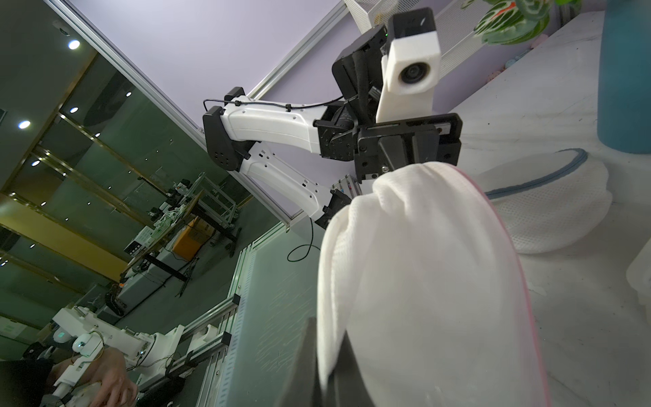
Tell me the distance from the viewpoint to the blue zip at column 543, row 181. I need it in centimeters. about 29.3 cm
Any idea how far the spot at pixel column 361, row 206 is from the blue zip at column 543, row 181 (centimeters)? about 32.9 cm
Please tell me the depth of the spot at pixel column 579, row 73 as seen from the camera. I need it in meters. about 0.482 m
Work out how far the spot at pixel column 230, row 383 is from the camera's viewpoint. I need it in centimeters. about 57.0 cm
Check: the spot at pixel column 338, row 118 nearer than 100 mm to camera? no
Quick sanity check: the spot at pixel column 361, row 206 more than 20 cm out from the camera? no
